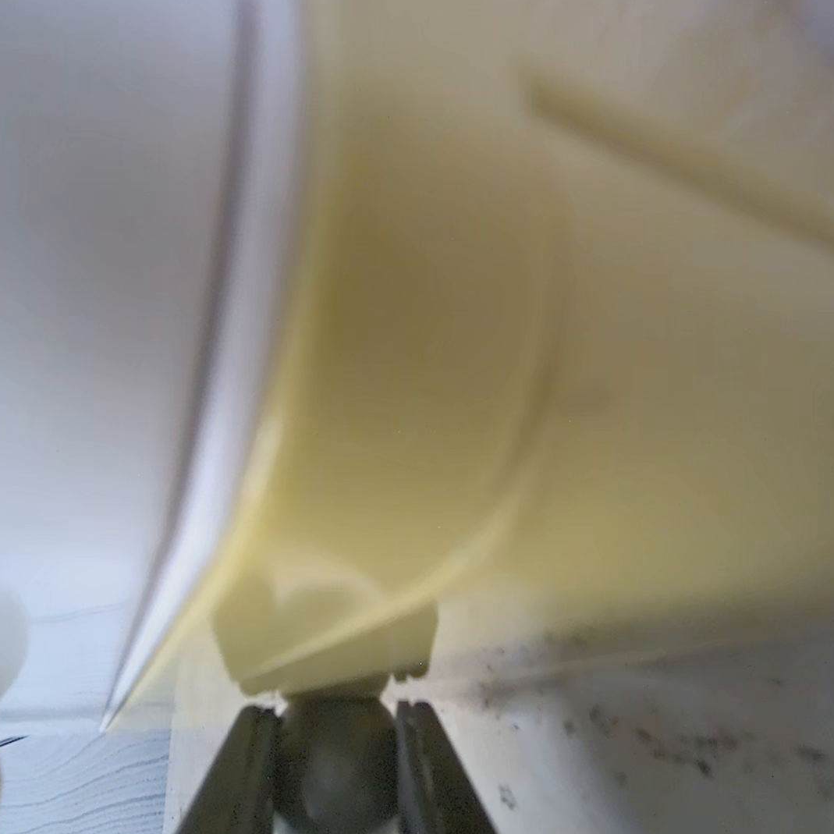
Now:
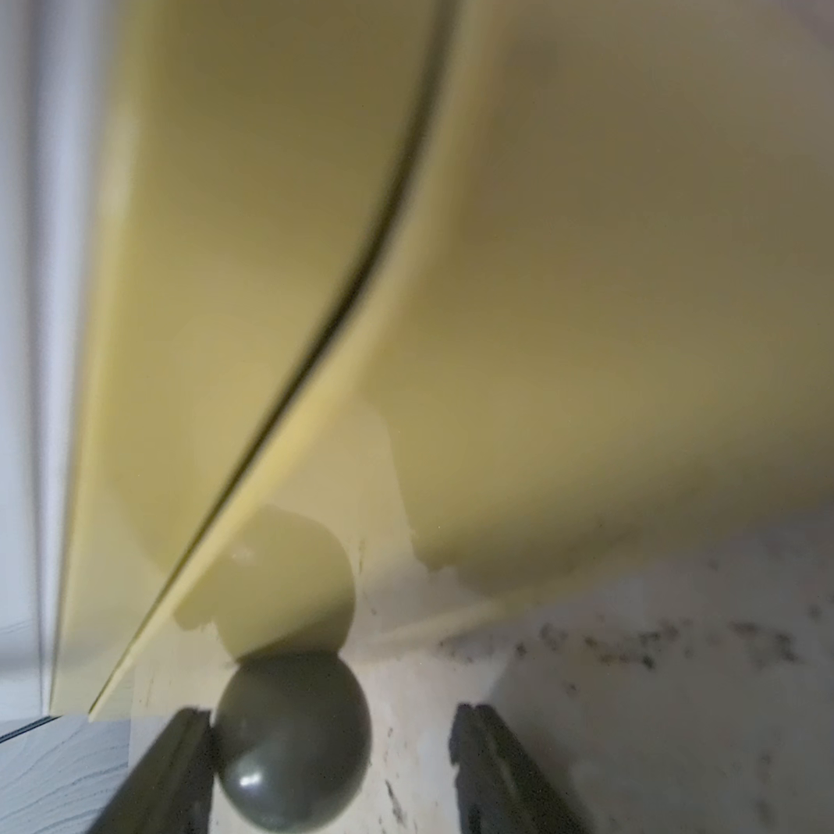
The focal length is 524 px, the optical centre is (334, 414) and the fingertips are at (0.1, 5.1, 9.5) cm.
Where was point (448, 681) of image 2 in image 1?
[492, 744]
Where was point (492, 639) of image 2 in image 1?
[540, 709]
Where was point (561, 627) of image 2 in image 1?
[612, 712]
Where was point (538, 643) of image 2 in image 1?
[588, 724]
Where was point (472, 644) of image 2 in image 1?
[519, 710]
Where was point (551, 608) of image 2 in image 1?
[603, 689]
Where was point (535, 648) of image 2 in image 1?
[584, 729]
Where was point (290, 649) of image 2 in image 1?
[340, 693]
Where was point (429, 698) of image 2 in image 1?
[472, 758]
